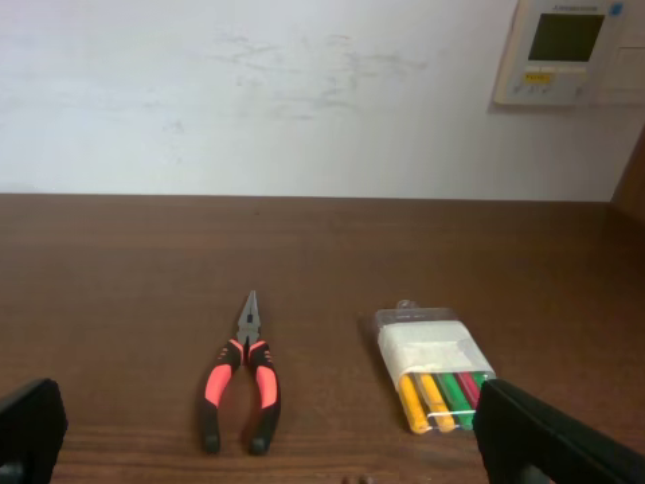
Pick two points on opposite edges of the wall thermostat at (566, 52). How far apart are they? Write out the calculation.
Real size ≈ 13.9 cm
Edge pixels: (505, 52), (612, 52)
Size in the image = 612 − 505 = 107 px
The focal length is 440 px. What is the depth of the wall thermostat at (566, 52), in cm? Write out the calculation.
Depth = focal length × real size / size in the image = 440 × 13.9 / 107 = 57.2 cm
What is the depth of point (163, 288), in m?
0.427
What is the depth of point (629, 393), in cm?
32.9
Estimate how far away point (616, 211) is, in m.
0.633
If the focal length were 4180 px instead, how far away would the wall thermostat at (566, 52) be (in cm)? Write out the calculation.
Depth = focal length × real size / size in the image = 4180 × 13.9 / 107 = 543.0 cm
